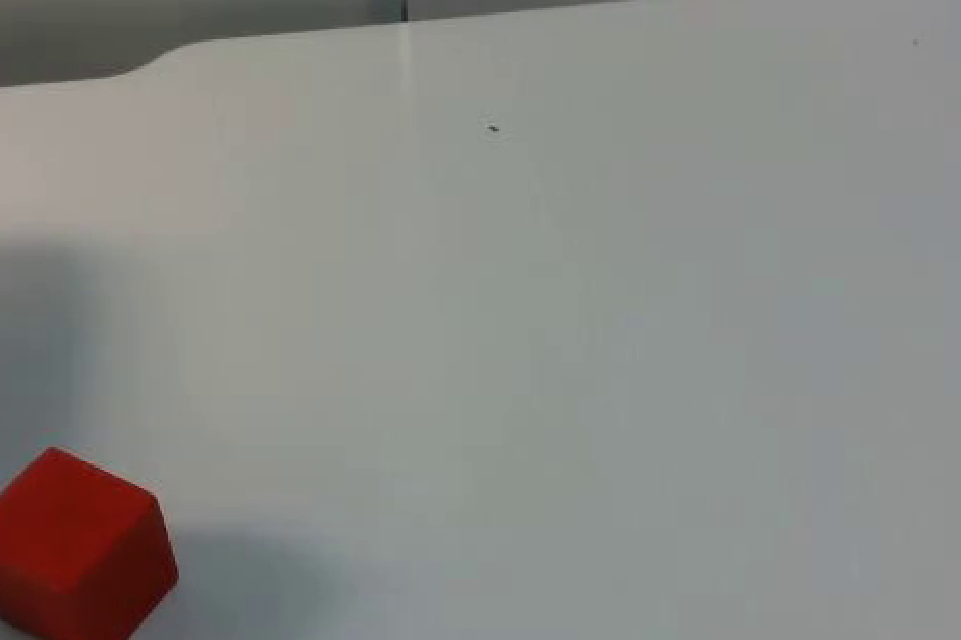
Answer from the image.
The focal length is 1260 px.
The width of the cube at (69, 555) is 6.9 cm.
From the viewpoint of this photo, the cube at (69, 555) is 43.2 cm away.
